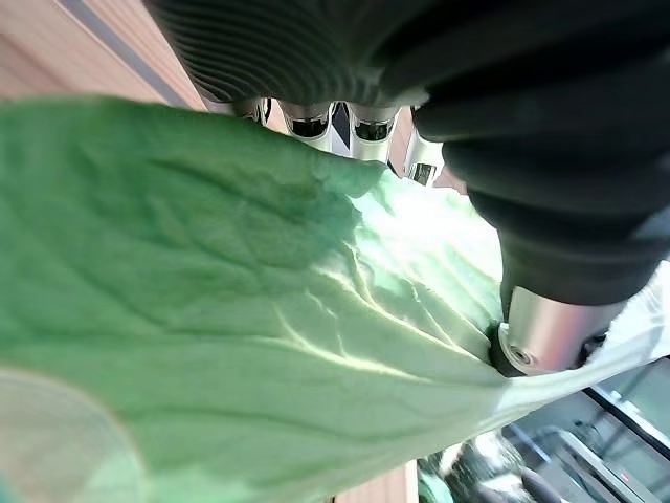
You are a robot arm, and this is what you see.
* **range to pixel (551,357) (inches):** 3.9
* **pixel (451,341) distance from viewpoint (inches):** 4.5
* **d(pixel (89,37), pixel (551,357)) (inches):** 13.9
